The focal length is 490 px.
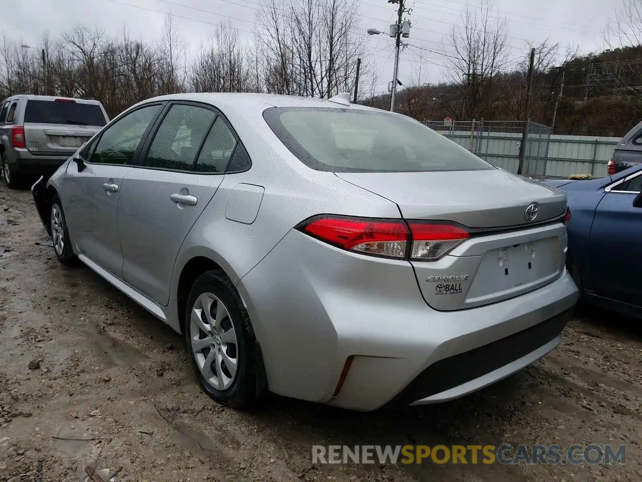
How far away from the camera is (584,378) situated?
299 centimetres

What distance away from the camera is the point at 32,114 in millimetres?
9023

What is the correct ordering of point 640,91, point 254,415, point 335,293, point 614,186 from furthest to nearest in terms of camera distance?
1. point 640,91
2. point 614,186
3. point 254,415
4. point 335,293

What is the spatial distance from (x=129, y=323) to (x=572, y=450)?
2878 millimetres

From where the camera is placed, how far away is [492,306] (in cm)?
201

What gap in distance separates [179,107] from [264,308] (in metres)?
1.65

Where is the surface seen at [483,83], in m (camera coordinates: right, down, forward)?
(8.53, -8.28, 25.59)

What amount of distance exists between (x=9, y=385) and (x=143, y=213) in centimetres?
116

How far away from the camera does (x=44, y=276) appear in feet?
14.6

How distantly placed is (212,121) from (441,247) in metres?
1.52

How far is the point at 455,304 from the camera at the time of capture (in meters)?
1.89

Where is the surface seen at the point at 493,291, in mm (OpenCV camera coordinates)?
(713, 207, 2014)

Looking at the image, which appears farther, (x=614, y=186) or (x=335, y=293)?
(x=614, y=186)

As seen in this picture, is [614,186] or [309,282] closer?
[309,282]

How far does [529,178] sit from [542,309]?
0.90 m

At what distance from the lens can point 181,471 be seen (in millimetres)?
2027

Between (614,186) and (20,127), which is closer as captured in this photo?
(614,186)

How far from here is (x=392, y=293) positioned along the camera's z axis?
1.83 meters

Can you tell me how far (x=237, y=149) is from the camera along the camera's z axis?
245 centimetres

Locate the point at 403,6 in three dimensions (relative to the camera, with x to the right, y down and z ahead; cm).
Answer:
(375, -1070, 2227)

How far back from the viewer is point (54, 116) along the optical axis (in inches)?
360

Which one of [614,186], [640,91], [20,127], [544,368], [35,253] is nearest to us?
[544,368]

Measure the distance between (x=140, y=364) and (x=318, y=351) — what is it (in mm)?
1541
